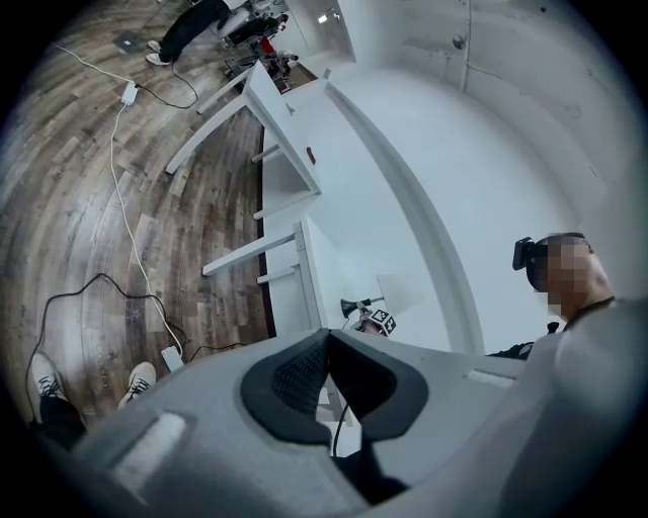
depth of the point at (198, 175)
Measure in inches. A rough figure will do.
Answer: Roughly 35 in from the viewpoint.
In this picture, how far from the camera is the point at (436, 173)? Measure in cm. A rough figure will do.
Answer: Maybe 88 cm.
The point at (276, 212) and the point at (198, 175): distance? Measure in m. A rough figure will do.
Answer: It's about 0.75 m.
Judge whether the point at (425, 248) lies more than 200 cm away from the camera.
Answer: no
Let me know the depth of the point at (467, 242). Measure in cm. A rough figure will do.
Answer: Estimated at 72 cm.
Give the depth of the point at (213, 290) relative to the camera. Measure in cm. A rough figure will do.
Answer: The camera is 82 cm from the point at (213, 290).
